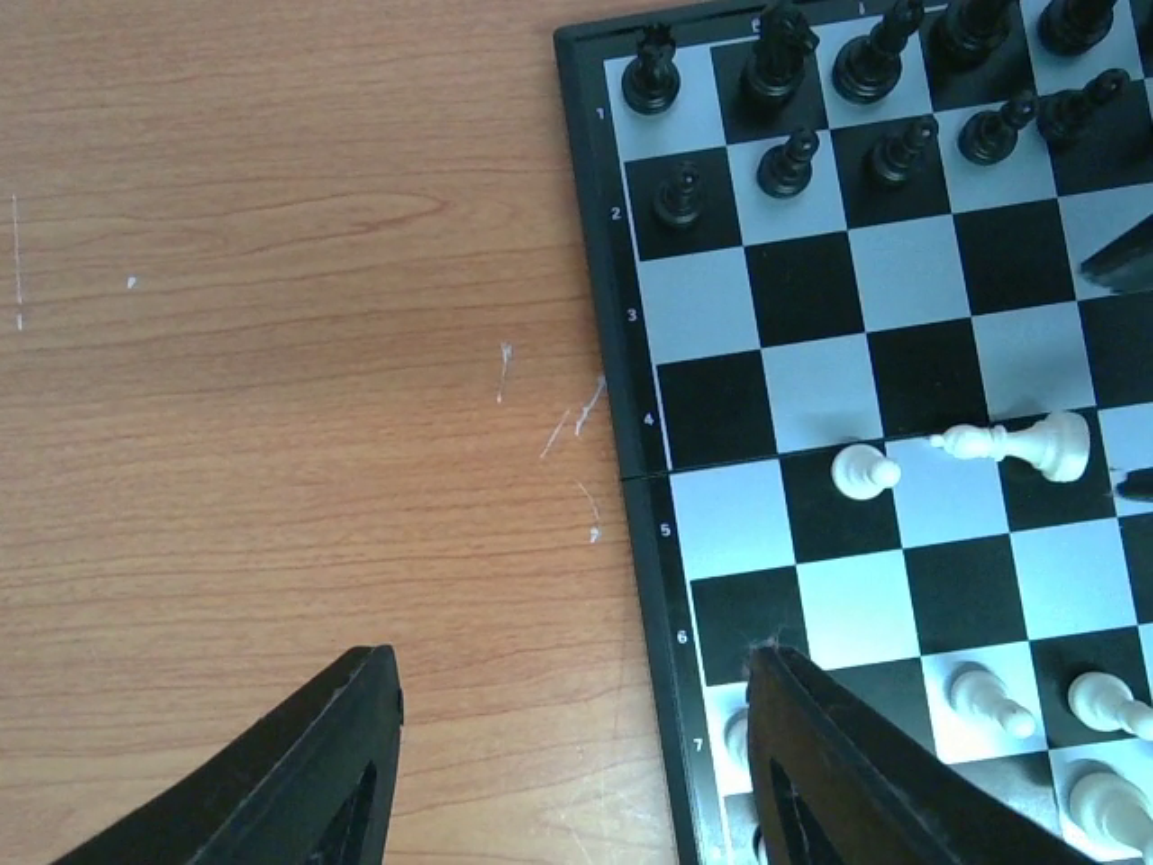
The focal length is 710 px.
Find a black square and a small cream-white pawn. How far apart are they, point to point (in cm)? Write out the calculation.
Black square: pixel (714, 397), depth ≈ 21.0 cm
Small cream-white pawn: pixel (1107, 806), depth ≈ 19.1 cm
Difference across the image ≈ 15.3 cm
Depth difference = 21.0 − 19.1 = 1.9 cm
Total distance = √(difference across the image² + depth difference²) = √(15.3² + 1.9²) = 15.4 cm
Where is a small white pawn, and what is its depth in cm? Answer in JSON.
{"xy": [979, 694], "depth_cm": 19.5}
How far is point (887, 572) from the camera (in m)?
0.206
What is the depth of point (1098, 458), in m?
0.205
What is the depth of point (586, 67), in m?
0.217
